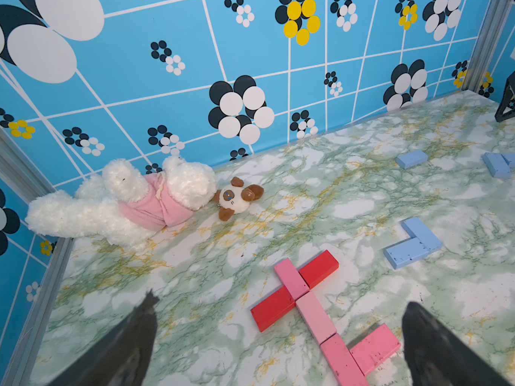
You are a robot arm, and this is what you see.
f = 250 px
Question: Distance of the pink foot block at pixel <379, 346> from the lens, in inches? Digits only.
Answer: 13

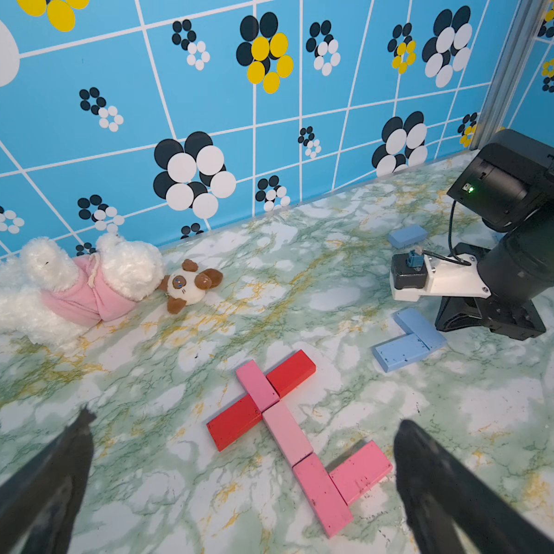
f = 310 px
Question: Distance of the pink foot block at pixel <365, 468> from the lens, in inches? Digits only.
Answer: 13

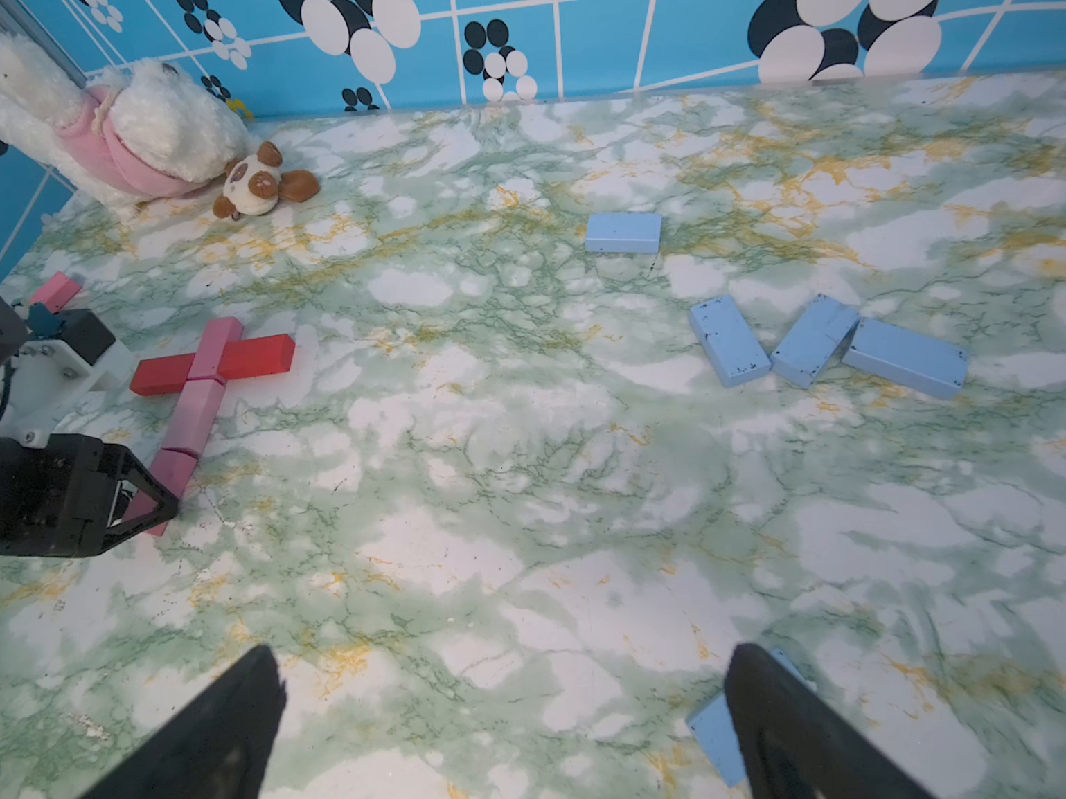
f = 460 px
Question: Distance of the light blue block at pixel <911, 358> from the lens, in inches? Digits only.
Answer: 12

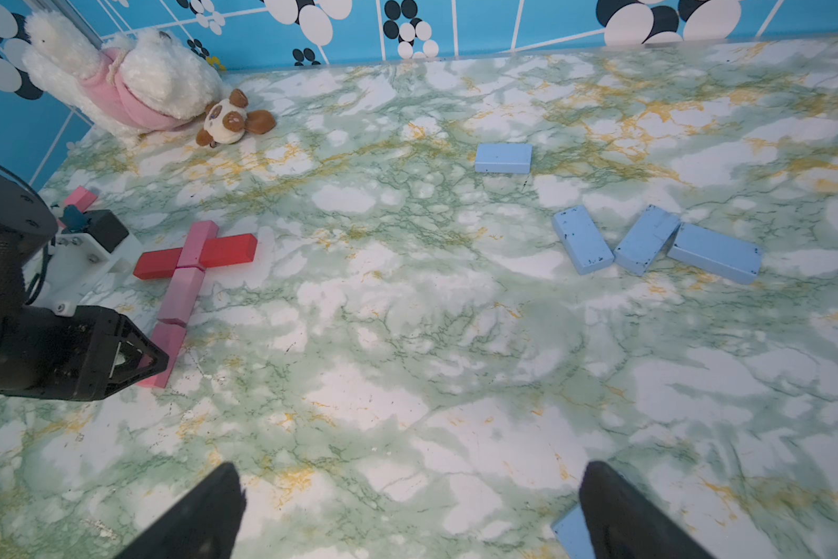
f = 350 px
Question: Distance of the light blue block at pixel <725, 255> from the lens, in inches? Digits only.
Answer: 12

